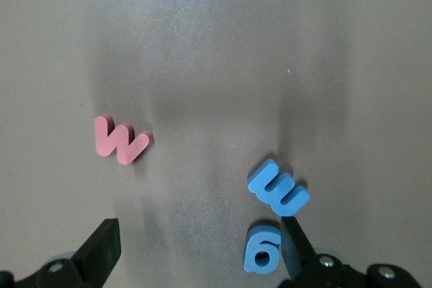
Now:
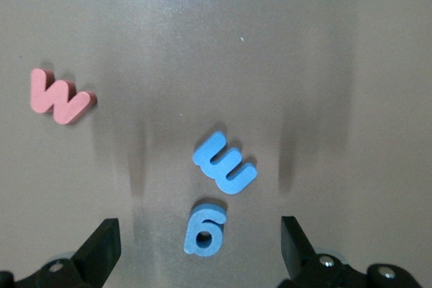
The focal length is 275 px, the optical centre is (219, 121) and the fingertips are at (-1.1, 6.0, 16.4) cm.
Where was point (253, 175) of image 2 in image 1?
[306, 198]
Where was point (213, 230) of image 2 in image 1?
[271, 250]
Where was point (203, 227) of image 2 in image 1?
[261, 248]
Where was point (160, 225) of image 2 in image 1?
[219, 247]
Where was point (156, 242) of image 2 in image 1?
[216, 262]
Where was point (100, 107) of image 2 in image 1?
[157, 145]
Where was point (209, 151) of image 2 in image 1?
[263, 180]
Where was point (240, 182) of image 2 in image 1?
[294, 206]
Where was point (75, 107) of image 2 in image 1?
[136, 148]
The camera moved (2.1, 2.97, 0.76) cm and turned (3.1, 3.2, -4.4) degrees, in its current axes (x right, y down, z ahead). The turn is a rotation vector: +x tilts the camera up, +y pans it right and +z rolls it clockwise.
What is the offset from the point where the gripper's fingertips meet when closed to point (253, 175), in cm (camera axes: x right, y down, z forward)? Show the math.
Match in image 1: (306, 198)
Lens distortion: small
Corrected for the turn = (306, 198) rotated by (-3.1, -3.2, 4.4) degrees = (284, 219)
Parallax in y = 219 - 175 = 44 px
Pixels from centre = 219 - 121 = 98 px
Depth = (focal length · move down - pixels from centre · move ahead) / parallax = (275 · 2.97 - 98 · 0.76) / 44 = (816.75 - 74.48) / 44 = 742.27 / 44 = 16.9 cm
Right of the camera = (x - centre x) · depth / focal length = (253 - 219) · 16.9 / 275 = 2.1 cm
Down from the camera = (y - centre y) · depth / focal length = (175 - 121) · 16.9 / 275 = 3.3 cm
Offset = (right, down, depth) - fingertips = (2.1, 3.3, 16.9) - (-1.1, 6.0, 16.4) = (3.2, -2.7, 0.5) cm
Is that point where the fingertips would close? no
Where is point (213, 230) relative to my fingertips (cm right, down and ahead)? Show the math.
Match in image 1: (271, 250)
Lens distortion: small
Corrected for the turn = (271, 250) rotated by (-3.1, -3.2, 4.4) degrees = (246, 271)
Parallax in y = 271 - 230 = 41 px
Pixels from centre = 271 - 121 = 150 px
Depth = (focal length · move down - pixels from centre · move ahead) / parallax = (275 · 2.97 - 150 · 0.76) / 41 = (816.75 - 114) / 41 = 702.75 / 41 = 17.1 cm
Right of the camera = (x - centre x) · depth / focal length = (213 - 219) · 17.1 / 275 = -0.4 cm
Down from the camera = (y - centre y) · depth / focal length = (230 - 121) · 17.1 / 275 = 6.8 cm
Offset = (right, down, depth) - fingertips = (-0.4, 6.8, 17.1) - (-1.1, 6.0, 16.4) = (0.7, 0.8, 0.7) cm
Is that point where the fingertips would close? maybe
